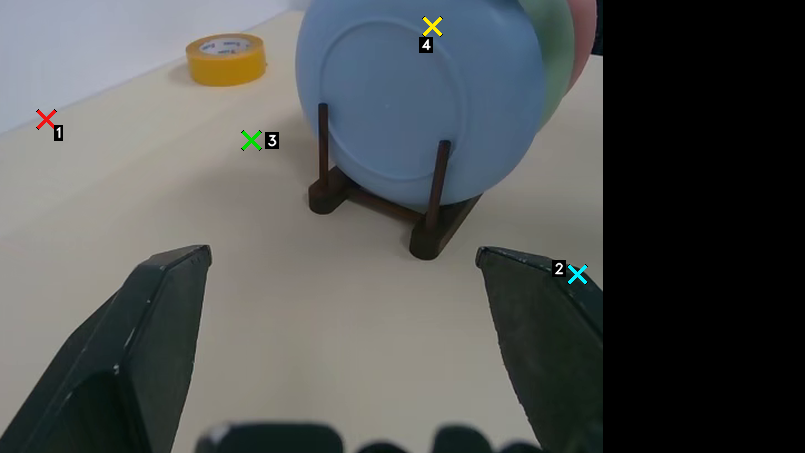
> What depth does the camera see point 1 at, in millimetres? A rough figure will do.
About 496mm
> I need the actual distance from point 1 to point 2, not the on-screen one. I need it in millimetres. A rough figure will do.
About 554mm
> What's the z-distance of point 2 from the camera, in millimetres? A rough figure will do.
About 73mm
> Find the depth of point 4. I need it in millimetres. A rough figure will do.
About 227mm
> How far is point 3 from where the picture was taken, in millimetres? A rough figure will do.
About 434mm
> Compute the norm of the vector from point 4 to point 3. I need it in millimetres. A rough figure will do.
About 238mm
